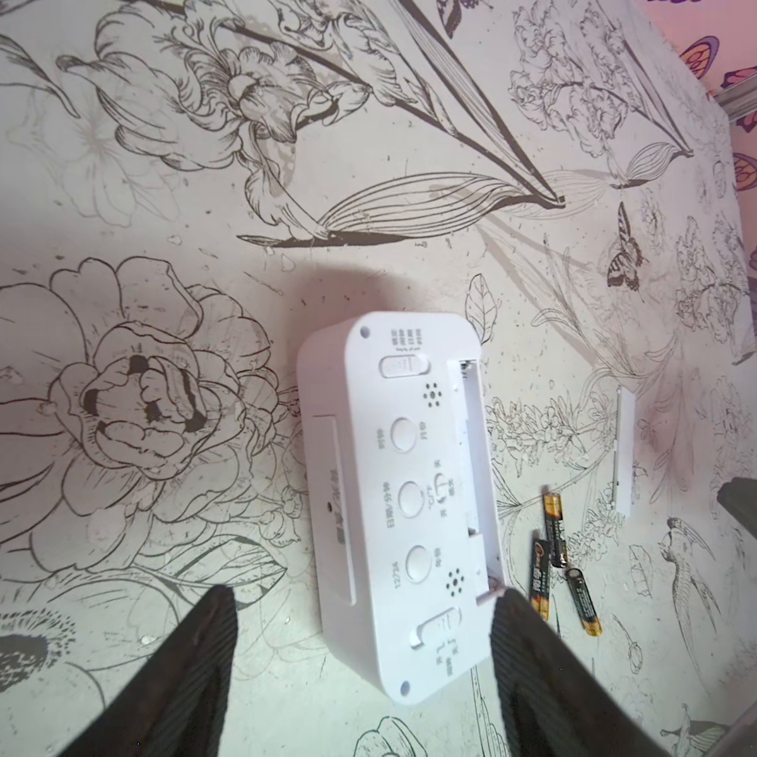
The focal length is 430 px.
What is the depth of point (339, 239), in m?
0.214
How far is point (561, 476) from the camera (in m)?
0.298
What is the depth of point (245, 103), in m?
0.194
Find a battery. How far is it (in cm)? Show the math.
Location: (575, 576)
Edge pixels: (571, 568), (595, 636)
Size in the image = √((595 − 571)² + (636 − 568)²) = 72 px
True size ≈ 4.7 cm
Depth = focal length × true size ÷ size in the image = 430 × 4.7 ÷ 72 = 28.1 cm
